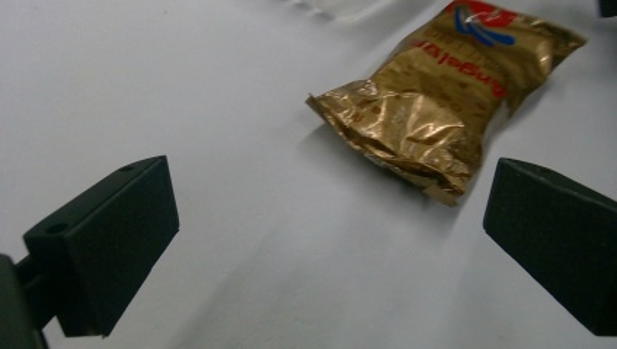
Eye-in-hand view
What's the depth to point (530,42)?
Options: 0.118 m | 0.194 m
0.194 m
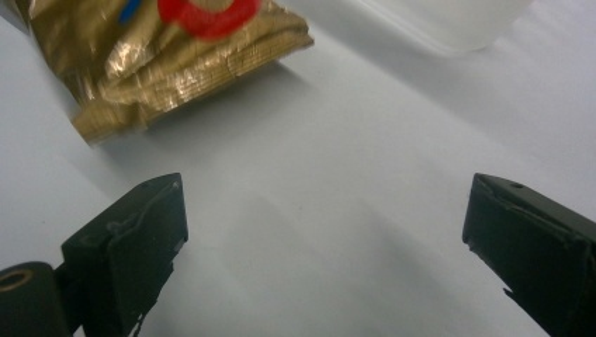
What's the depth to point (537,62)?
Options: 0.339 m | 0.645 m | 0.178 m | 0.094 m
0.178 m
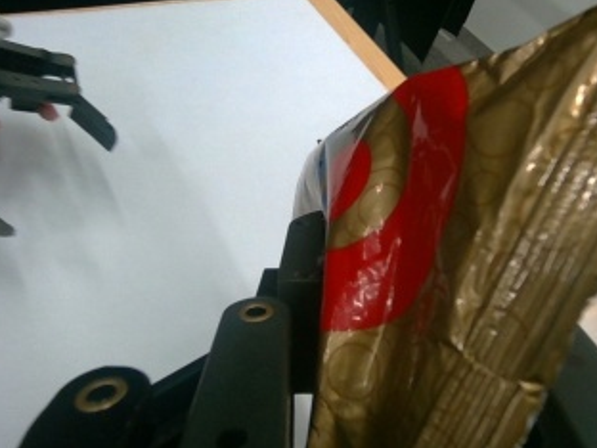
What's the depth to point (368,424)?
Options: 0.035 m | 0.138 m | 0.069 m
0.069 m
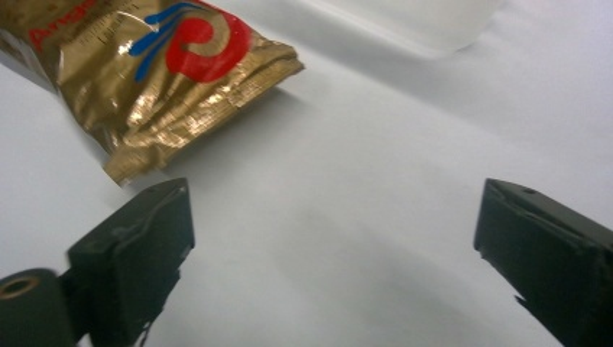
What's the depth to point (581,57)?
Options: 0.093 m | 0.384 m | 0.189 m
0.189 m
